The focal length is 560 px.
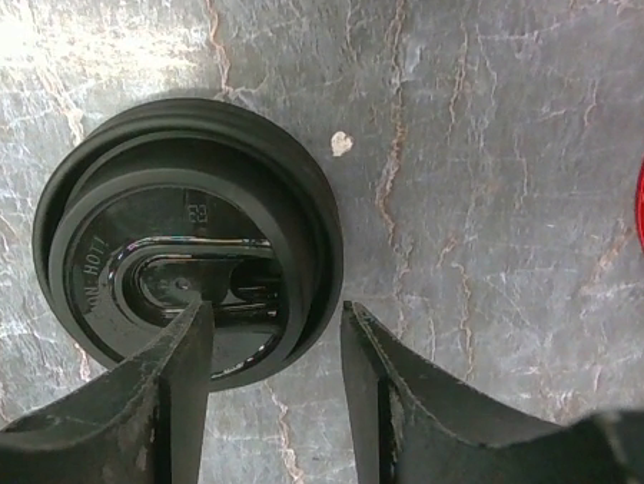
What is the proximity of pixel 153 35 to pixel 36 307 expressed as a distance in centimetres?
10.1

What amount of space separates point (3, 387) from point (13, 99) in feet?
0.364

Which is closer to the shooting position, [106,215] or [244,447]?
[106,215]

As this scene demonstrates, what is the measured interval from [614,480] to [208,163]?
4.69 inches

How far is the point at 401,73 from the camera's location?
0.511ft

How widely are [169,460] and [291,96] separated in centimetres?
10.4

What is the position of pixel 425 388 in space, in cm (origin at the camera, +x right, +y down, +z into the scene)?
(1.7, 2.4, 9.4)

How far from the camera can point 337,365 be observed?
0.666 ft

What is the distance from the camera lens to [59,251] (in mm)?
143

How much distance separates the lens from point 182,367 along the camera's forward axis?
0.106 m

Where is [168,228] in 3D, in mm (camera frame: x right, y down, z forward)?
(-40, -4, 143)

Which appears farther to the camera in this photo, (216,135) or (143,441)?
(216,135)

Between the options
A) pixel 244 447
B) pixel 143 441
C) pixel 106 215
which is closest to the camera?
pixel 143 441

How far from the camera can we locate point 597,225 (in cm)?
18.2

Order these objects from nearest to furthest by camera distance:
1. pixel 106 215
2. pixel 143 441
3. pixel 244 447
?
pixel 143 441
pixel 106 215
pixel 244 447

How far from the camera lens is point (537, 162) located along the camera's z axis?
0.560 feet

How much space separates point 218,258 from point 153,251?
17mm

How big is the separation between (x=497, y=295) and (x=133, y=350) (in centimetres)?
11.9

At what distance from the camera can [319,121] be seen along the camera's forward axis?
0.161 meters

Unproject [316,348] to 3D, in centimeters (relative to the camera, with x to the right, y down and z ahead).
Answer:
(-0.2, 3.8, 19.9)

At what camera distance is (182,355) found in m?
0.110

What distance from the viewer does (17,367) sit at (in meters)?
0.196

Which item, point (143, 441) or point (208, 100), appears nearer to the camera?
point (143, 441)
